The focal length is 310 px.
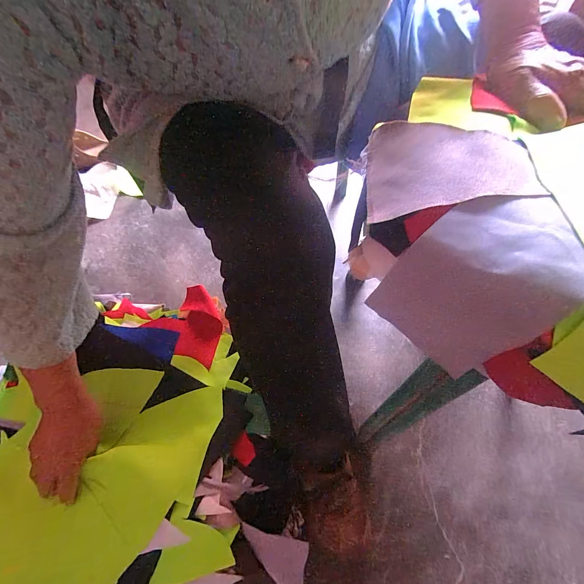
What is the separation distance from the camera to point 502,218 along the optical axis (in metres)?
0.20

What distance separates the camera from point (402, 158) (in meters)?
0.26

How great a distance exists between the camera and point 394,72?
403 millimetres

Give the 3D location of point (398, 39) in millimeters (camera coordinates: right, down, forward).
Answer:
(132, -310, 394)

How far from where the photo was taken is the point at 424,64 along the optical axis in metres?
0.39

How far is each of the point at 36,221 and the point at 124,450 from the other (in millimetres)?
328

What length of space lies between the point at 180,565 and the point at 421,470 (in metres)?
0.39

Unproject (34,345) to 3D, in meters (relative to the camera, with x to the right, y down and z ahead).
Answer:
(-0.277, 0.059, 0.343)

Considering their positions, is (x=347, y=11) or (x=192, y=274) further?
(x=192, y=274)

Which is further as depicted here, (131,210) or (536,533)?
(131,210)

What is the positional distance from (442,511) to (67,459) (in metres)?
0.56

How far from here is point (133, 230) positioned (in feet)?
2.59

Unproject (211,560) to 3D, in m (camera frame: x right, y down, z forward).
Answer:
(-0.099, 0.336, 0.374)

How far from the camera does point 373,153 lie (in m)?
0.28

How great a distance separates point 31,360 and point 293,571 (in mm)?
419

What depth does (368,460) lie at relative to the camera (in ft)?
1.67

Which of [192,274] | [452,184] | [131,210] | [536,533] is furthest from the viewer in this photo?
[131,210]

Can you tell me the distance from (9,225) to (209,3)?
23.4 centimetres

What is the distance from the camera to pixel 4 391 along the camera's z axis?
51.9cm

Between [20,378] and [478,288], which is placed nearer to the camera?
[478,288]

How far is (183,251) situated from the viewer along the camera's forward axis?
2.485 feet

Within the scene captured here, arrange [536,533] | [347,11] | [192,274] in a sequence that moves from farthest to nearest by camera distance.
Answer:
[192,274], [536,533], [347,11]

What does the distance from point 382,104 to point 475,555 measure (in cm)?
67.1
